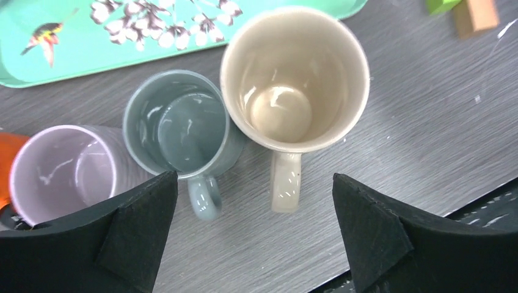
Hit the lilac mug near x=74, y=169 sideways toward the farthest side edge of the frame. Which way is that, right or left?
A: left
B: right
B
When laying out callouts, which side of the lilac mug near x=74, y=169, right or left, is farther from the gripper?
A: right
B: left
B
